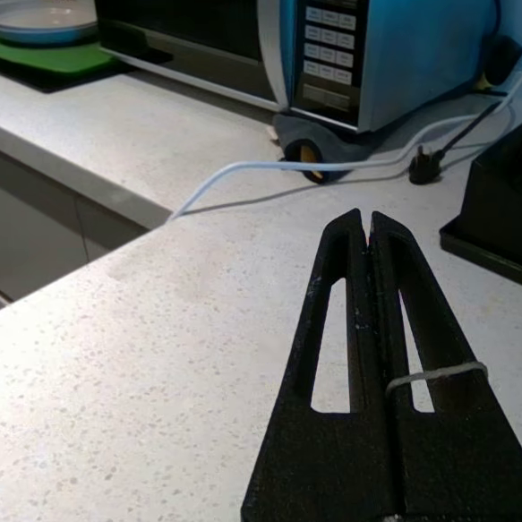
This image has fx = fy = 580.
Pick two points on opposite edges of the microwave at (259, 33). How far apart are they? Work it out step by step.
Real span ≈ 57.2 cm
Edges: (100, 33), (485, 33)
Apparent span = 485 - 100 = 385 px
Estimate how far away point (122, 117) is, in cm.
78.2
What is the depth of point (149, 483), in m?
0.337
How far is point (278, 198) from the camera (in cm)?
61.4
